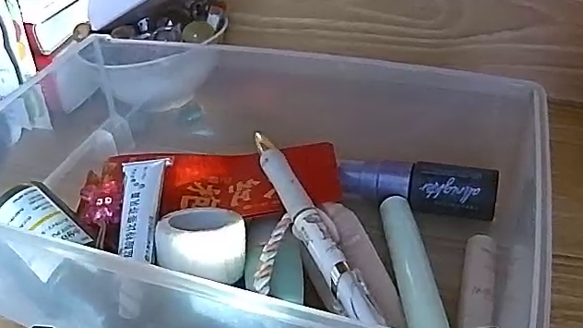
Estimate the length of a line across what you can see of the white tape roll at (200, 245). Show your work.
Physical span: about 3.7 cm
Edges: (155, 241), (245, 248)
Span in pixels = sqrt((245 - 155)^2 + (248 - 241)^2) = 90 px
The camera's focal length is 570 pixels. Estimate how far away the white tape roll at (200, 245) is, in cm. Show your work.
Depth = focal length * physical span / span in pixels = 570 * 3.7 / 90 = 23.4 cm
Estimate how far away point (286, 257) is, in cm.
23.7
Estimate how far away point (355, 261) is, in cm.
24.5
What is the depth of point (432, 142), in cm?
27.9
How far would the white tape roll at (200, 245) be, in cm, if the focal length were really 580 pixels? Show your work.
Depth = focal length * physical span / span in pixels = 580 * 3.7 / 90 = 23.8 cm
